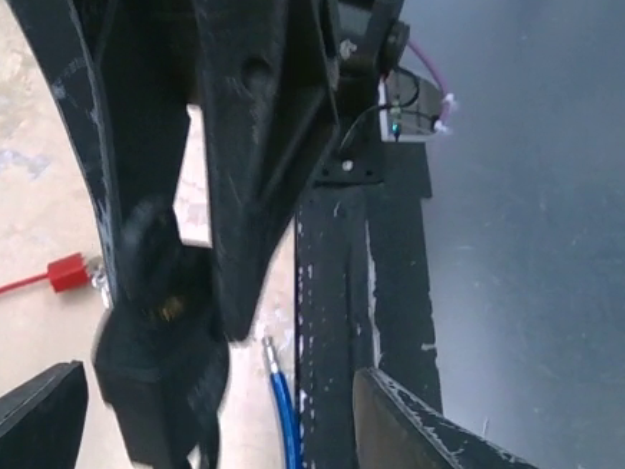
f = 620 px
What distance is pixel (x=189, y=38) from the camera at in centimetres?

Approximately 17.4 cm

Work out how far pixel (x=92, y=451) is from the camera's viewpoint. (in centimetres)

Approximately 44.3 cm

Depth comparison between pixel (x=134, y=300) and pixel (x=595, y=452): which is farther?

Pixel (x=595, y=452)

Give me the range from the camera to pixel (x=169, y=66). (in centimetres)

Approximately 18.4 cm

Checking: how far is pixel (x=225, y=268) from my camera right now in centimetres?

Approximately 16.7 cm

